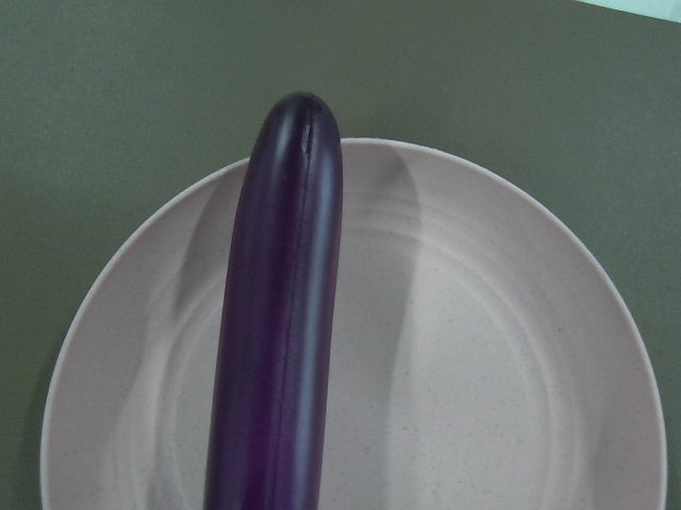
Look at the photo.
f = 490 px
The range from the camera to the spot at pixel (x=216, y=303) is 20.9 cm.
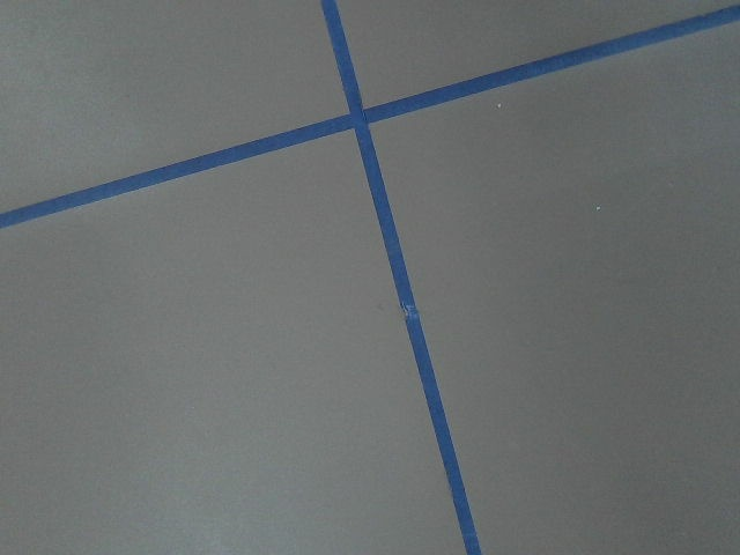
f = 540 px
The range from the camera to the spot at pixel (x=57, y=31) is 36.7 cm.
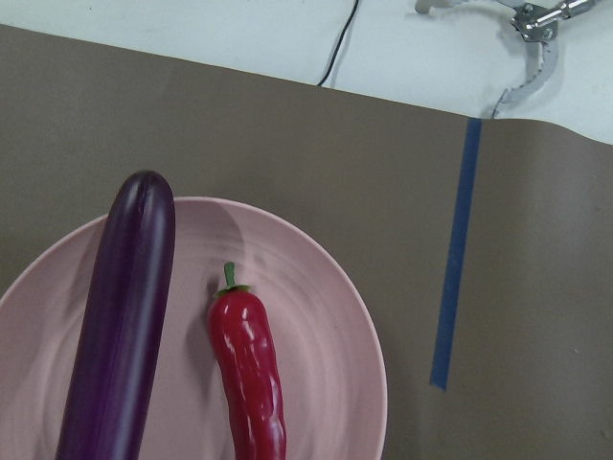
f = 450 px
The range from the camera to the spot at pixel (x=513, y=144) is 30.5 cm.
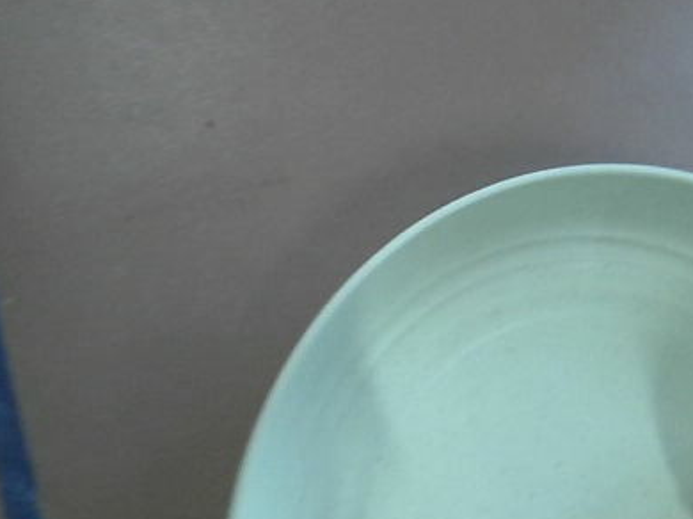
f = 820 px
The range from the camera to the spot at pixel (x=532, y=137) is 27.4 cm.
